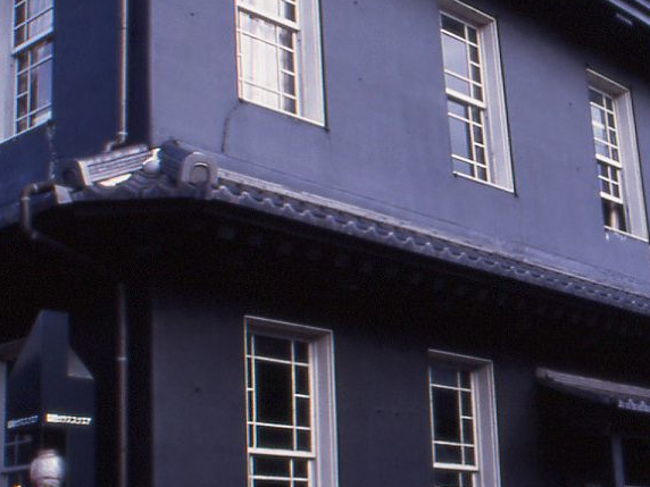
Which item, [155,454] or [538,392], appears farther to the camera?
[538,392]

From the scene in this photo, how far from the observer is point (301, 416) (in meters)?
11.4

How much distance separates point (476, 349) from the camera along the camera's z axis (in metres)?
13.1

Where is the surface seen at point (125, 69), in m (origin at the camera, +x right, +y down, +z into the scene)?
(-1.78, -1.55, 11.00)

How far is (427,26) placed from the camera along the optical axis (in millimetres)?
13946

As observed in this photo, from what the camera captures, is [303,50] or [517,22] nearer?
[303,50]

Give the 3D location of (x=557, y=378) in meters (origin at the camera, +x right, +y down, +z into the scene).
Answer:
(2.65, 1.54, 13.76)

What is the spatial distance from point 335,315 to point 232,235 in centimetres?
201

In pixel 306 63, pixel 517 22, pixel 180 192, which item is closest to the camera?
pixel 180 192

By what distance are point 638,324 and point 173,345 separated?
20.5 feet

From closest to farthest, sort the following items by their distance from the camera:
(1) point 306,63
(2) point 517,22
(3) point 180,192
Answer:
1. (3) point 180,192
2. (1) point 306,63
3. (2) point 517,22

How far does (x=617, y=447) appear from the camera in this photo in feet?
43.6

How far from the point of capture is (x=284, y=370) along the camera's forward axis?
37.2 ft

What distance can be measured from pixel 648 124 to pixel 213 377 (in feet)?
30.1

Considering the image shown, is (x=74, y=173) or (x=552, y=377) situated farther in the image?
(x=552, y=377)

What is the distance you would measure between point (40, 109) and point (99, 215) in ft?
10.0

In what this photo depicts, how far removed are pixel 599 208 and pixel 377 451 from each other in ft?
18.8

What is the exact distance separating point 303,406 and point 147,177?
9.32 ft

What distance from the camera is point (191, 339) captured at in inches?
408

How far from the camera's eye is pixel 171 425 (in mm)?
10000

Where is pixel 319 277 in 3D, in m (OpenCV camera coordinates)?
(-0.05, 0.32, 11.36)

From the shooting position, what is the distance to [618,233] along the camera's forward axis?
15998mm

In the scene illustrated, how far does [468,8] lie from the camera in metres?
14.6
